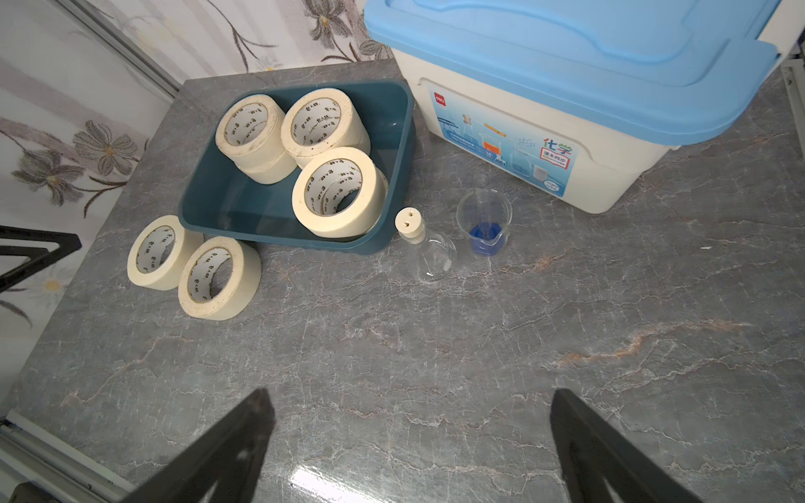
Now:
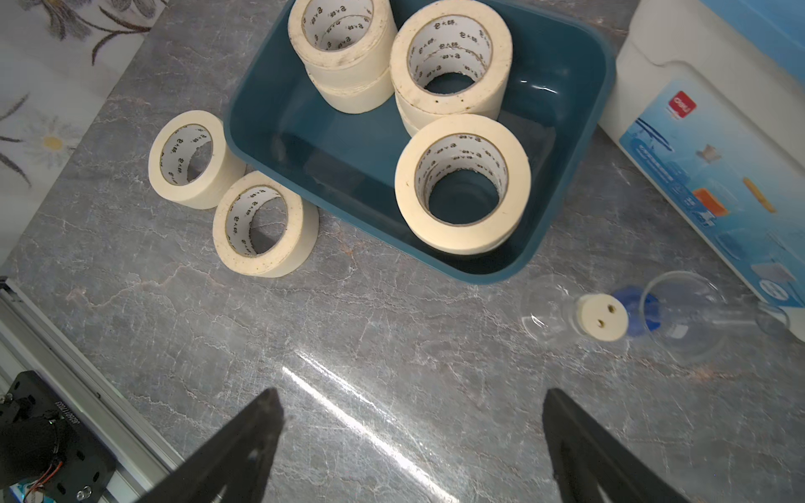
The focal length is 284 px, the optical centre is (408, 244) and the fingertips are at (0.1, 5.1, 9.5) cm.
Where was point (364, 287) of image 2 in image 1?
[300, 297]
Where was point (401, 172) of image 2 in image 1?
[295, 196]
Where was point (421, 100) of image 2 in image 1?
[303, 151]
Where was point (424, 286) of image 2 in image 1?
[343, 279]
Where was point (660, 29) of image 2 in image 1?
[405, 67]
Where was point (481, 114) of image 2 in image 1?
[341, 146]
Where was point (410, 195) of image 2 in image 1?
[303, 208]
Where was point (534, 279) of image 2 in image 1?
[417, 243]
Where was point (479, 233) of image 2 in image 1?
[350, 212]
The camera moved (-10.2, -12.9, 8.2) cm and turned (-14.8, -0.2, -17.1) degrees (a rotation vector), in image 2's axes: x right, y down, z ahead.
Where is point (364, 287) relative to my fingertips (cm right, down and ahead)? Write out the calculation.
In image 1: (300, 297)
Lens distortion: small
Without the rotation = (300, 297) rotated by (14.8, 0.2, 17.1) degrees = (301, 190)
Disparity in y = 190 − 287 = -97 px
Pixels from centre = 190 − 244 = -54 px
Depth = (focal length × move down − pixels from centre × move ahead) / disparity = (284 × (-12.9) − (-54) × 8.2) / (-97) = (-3663.6 − (-442.8)) / (-97) = -3220.8 / (-97) = 33.2 cm
Right of the camera ≈ -5.2 cm
Down from the camera ≈ 4.7 cm
From the fingertips = (right, down, depth) − fingertips = (-5.2, 4.7, 33.2) − (0.1, 5.1, 9.5) = (-5.3, -0.4, 23.7) cm
Would the fingertips close on that exact spot? no
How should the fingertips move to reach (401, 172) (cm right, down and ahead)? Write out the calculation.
In image 1: (295, 196)
Lens distortion: small
Without the rotation = (295, 196) rotated by (14.8, 0.2, 17.1) degrees = (318, 81)
Disparity in y = 81 − 172 = -91 px
Pixels from centre = 81 − 244 = -163 px
Depth = (focal length × move down − pixels from centre × move ahead) / disparity = (284 × (-12.9) − (-163) × 8.2) / (-91) = (-3663.6 − (-1336.6)) / (-91) = -2327 / (-91) = 25.6 cm
Right of the camera ≈ -0.7 cm
Down from the camera ≈ -6.1 cm
From the fingertips = (right, down, depth) − fingertips = (-0.7, -6.1, 25.6) − (0.1, 5.1, 9.5) = (-0.8, -11.2, 16.1) cm
Would the fingertips close on that exact spot? no
